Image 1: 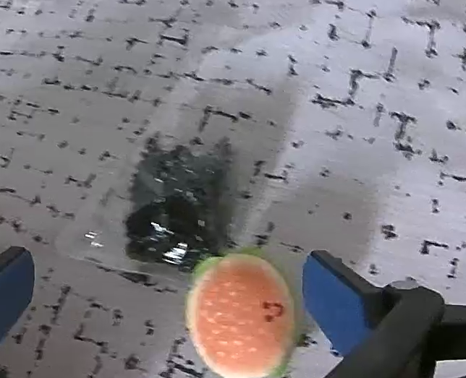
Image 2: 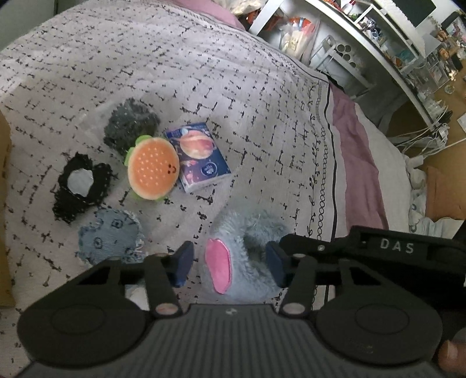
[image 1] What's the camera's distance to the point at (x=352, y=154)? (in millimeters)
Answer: 284 mm.
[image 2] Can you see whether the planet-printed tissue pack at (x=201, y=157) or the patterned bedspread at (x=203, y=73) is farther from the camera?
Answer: The patterned bedspread.
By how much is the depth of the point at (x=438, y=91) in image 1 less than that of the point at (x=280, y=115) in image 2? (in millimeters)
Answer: 68 mm.
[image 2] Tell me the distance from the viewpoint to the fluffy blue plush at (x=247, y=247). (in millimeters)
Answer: 153 mm.
